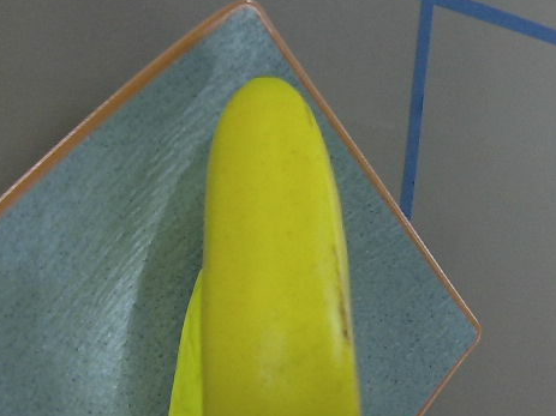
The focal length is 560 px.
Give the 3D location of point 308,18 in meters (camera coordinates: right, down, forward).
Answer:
(0.016, -0.100, 0.294)

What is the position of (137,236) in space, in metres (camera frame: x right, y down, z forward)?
(-0.053, 0.011, 0.209)

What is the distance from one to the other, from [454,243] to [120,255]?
0.788ft

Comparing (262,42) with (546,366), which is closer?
(262,42)

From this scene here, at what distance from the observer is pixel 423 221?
355mm

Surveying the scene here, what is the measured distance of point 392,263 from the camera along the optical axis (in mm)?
267

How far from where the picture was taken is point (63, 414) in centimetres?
20.3

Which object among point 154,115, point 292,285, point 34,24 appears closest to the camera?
point 292,285

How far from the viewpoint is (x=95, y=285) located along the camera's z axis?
7.97 inches

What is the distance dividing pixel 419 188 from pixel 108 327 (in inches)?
8.45

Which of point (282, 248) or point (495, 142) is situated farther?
point (495, 142)

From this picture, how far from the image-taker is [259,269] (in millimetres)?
146

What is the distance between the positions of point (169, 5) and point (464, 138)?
209 millimetres

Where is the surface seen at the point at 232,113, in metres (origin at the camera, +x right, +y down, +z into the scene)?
(-0.015, -0.031, 0.179)

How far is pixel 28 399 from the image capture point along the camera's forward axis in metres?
0.193

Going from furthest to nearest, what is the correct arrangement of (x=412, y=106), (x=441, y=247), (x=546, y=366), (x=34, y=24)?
(x=546, y=366) → (x=441, y=247) → (x=412, y=106) → (x=34, y=24)

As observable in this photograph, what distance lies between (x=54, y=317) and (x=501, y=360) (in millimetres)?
331

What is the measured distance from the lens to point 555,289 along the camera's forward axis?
43.8cm

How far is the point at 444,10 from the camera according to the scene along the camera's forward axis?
0.346 m

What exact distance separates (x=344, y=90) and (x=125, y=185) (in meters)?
0.156

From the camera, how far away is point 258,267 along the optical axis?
0.146m

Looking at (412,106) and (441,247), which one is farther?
(441,247)

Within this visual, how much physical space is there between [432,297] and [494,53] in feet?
0.609
